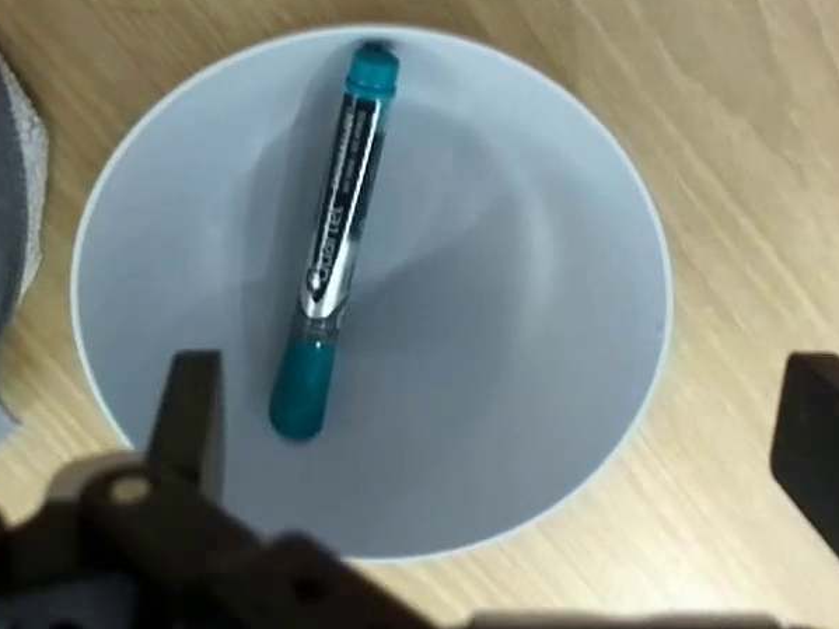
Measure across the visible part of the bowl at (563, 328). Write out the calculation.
True size ≈ 17.3 cm
Edges: (135, 124), (617, 447)
Size in the image = √((617 − 135)² + (447 − 124)²) = 580 px
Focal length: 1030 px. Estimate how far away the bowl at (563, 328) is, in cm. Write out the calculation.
Distance = focal length × true size / size in the image = 1030 × 17.3 / 580 = 30.7 cm
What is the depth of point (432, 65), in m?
0.304
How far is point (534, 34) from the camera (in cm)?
32.0
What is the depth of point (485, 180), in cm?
33.5
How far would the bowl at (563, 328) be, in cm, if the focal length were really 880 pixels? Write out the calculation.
Distance = focal length × true size / size in the image = 880 × 17.3 / 580 = 26.2 cm
